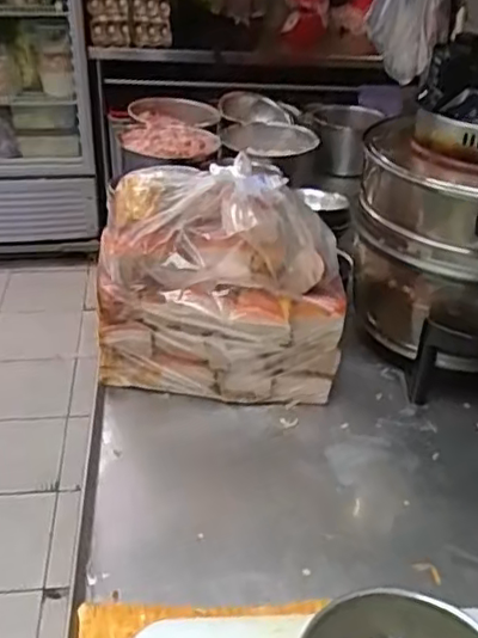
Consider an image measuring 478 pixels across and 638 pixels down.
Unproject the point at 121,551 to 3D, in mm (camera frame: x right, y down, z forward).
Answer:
(-120, 237, 727)

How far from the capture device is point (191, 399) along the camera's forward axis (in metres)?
0.918

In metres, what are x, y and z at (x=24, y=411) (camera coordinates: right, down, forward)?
(-0.665, 0.287, 2.221)

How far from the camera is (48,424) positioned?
2.180 meters

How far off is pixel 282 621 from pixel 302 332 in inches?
13.51

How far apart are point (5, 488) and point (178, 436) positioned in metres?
1.275

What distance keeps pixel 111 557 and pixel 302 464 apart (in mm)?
244

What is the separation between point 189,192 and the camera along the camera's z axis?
85.8 cm

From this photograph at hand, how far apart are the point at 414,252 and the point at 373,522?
342mm

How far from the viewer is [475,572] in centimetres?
70.4

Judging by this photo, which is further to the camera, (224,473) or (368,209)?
(368,209)

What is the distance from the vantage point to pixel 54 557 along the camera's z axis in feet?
5.741

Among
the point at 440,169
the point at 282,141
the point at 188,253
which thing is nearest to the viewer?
the point at 188,253

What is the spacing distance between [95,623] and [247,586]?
149mm

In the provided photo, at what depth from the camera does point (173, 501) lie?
797 millimetres

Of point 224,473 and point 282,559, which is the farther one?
point 224,473

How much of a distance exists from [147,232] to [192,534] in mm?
343

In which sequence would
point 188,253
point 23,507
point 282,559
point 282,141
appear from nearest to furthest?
point 282,559, point 188,253, point 282,141, point 23,507

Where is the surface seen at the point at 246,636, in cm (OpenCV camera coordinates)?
(0.7, 27.2, 60.7)

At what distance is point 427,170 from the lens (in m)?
0.891

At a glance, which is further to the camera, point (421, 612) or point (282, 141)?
point (282, 141)

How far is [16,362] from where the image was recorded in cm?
244.8

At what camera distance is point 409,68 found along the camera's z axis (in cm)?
167.7
